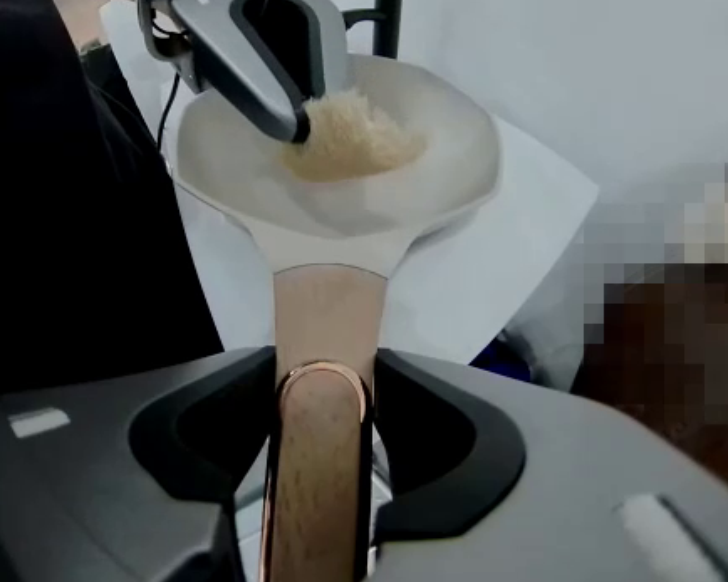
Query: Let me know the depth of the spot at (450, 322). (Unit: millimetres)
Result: 171
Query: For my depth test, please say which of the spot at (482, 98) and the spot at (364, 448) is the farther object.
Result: spot at (482, 98)
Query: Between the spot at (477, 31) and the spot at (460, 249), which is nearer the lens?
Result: spot at (460, 249)
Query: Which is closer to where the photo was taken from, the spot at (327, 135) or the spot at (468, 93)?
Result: spot at (327, 135)
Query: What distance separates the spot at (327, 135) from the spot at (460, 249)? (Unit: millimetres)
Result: 140
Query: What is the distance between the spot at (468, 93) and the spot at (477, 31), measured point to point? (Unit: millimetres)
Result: 96
